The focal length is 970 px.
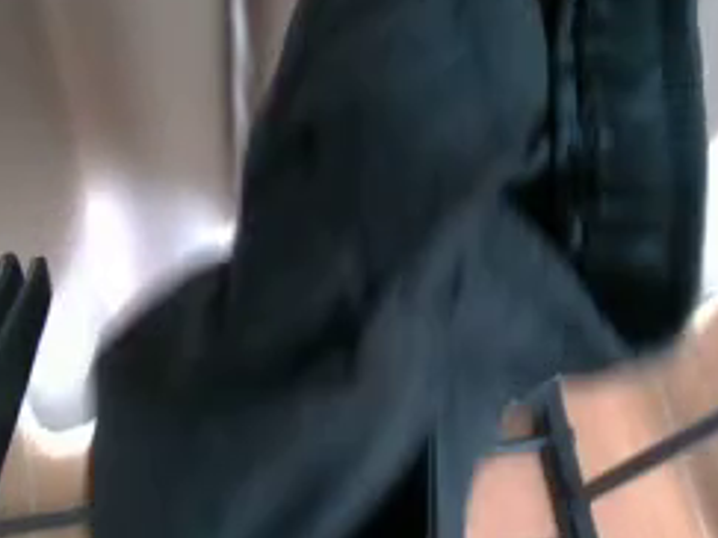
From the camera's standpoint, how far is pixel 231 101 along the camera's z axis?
741mm

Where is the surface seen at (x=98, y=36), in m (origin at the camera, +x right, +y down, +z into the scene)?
(-0.178, -0.158, 0.664)

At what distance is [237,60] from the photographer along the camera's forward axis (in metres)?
0.703

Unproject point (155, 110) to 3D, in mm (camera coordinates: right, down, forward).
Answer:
(-157, -120, 740)

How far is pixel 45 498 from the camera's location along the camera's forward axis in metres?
1.207

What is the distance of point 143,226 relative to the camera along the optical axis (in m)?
0.907

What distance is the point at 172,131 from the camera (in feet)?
2.510

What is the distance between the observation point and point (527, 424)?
1.311 metres

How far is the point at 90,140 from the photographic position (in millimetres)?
774

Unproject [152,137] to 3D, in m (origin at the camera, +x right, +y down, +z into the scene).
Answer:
(-0.166, -0.104, 0.773)

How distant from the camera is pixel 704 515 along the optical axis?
1.309 metres

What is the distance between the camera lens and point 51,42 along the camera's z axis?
0.659 metres
